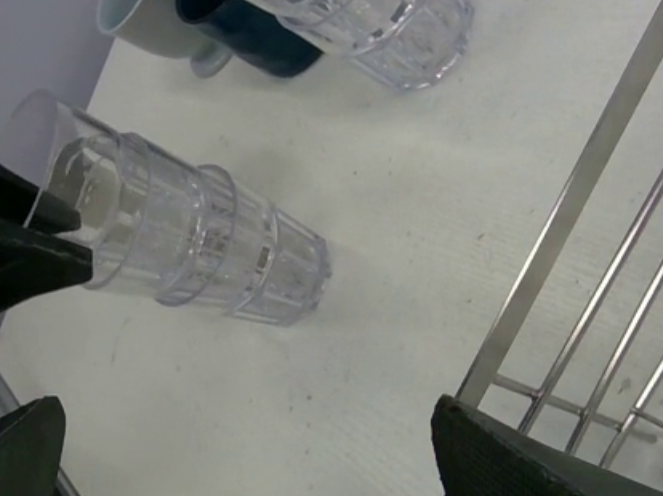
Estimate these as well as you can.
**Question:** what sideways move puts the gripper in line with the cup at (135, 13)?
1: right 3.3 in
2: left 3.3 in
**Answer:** 2: left 3.3 in

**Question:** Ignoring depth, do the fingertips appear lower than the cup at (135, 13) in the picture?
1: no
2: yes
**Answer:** 2: yes

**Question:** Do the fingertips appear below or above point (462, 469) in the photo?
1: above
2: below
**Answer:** 1: above

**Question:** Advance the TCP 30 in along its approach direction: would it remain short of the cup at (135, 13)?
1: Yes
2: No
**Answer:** 2: No

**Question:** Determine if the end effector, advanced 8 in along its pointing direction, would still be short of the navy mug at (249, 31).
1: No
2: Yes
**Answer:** 2: Yes

